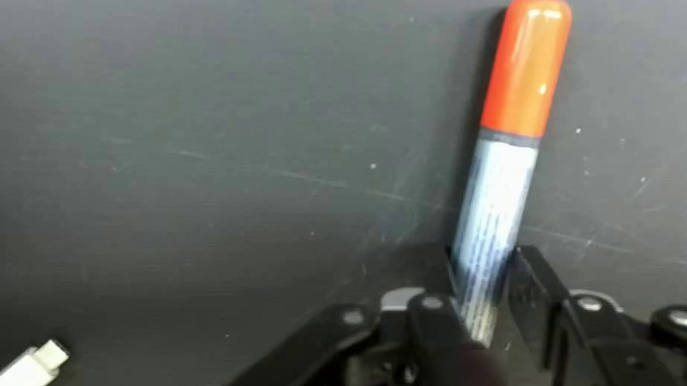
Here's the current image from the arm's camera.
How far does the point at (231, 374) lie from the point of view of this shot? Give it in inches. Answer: approx. 7.2 in
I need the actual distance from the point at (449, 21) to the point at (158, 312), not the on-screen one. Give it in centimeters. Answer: approx. 12.6 cm
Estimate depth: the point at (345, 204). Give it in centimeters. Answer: approx. 17.0 cm
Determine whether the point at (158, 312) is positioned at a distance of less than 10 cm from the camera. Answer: nope
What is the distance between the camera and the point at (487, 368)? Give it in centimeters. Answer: approx. 9.3 cm
